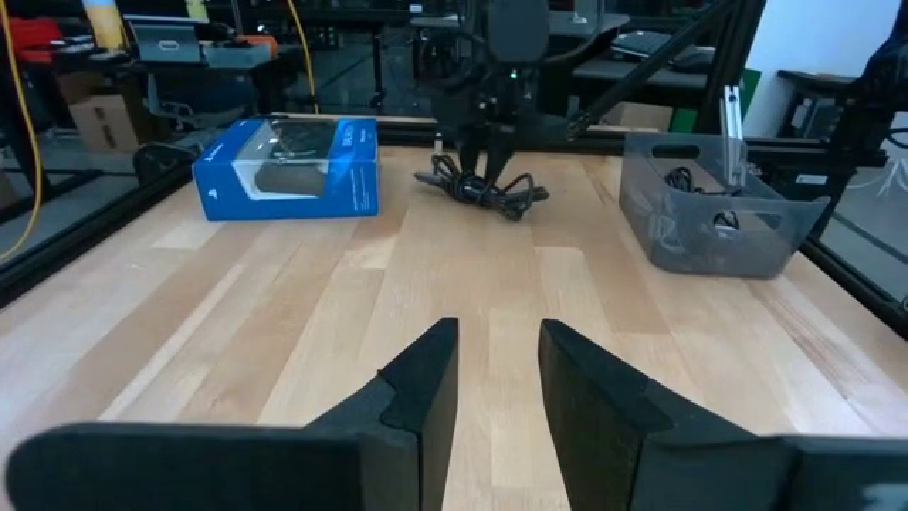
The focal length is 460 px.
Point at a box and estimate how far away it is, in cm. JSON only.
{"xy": [285, 168], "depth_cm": 48.6}
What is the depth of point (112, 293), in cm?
38.5
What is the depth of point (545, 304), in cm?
38.8
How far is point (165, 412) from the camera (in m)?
0.282
